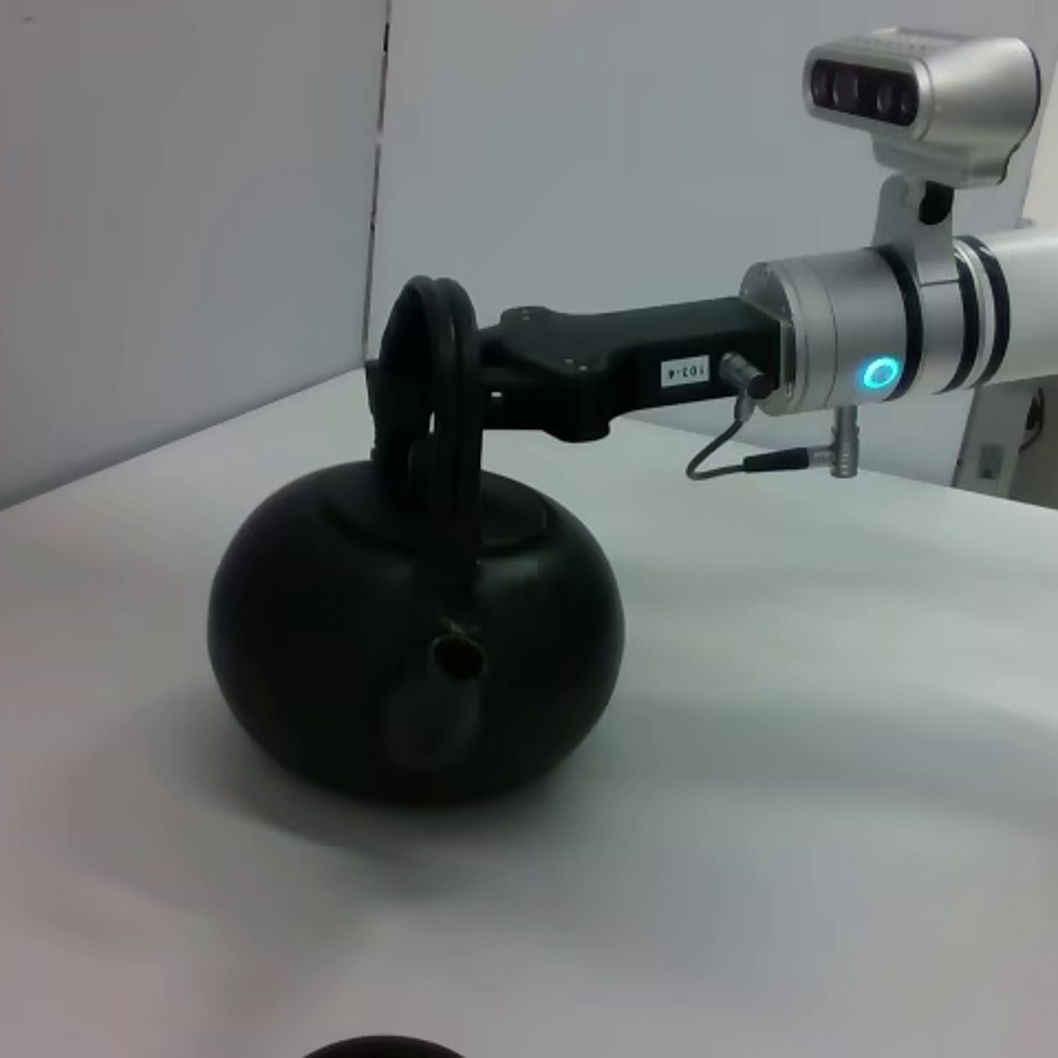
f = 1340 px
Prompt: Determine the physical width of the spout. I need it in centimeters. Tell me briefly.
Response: About 2.5 cm, judging by the image.

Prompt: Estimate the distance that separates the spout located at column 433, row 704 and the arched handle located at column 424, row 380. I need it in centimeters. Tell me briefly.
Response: About 9.8 cm.

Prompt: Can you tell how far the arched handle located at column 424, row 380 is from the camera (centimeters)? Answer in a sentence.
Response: The arched handle located at column 424, row 380 sits about 40.4 cm away.

